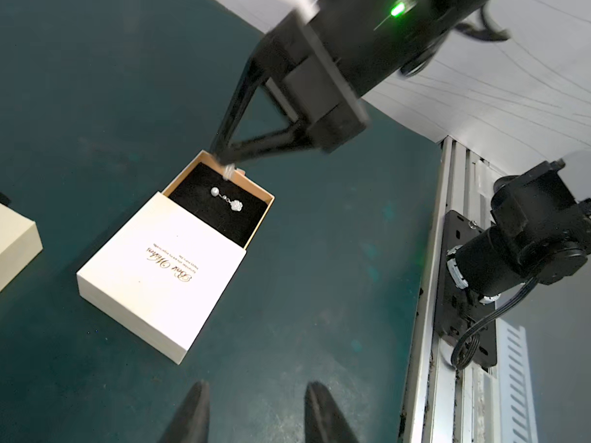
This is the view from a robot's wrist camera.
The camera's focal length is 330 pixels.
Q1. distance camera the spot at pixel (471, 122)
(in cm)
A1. approximately 60.6 centimetres

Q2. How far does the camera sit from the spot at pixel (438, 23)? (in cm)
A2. approximately 16.3 centimetres

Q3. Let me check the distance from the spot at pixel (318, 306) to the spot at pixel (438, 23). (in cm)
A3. approximately 23.0 centimetres

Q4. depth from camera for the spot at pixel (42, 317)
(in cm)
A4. approximately 21.3 centimetres

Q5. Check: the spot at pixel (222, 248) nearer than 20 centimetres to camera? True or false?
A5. false

